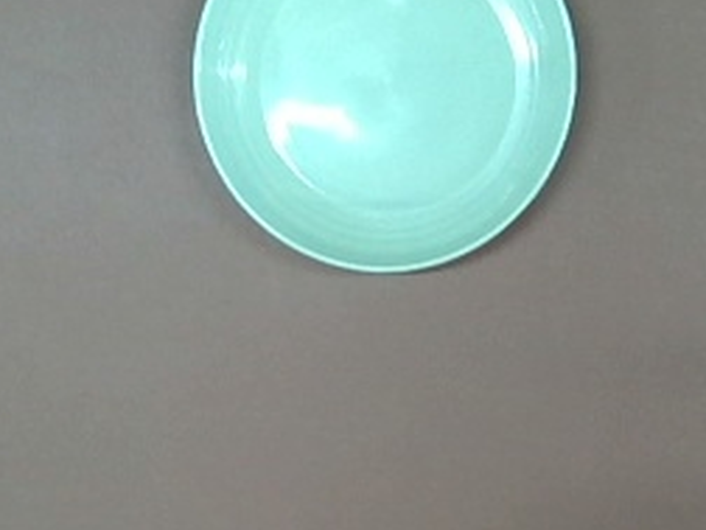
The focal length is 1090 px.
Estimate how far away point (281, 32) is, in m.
0.582
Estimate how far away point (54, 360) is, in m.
0.625
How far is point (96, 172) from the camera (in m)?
0.605
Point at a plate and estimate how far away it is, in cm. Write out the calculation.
Location: (388, 46)
Endpoints: (194, 72), (575, 72)
Size in pixels = 575 - 194 = 381 px
Actual size ≈ 20.0 cm
Depth = focal length × actual size / size in pixels = 1090 × 20.0 / 381 = 57.2 cm
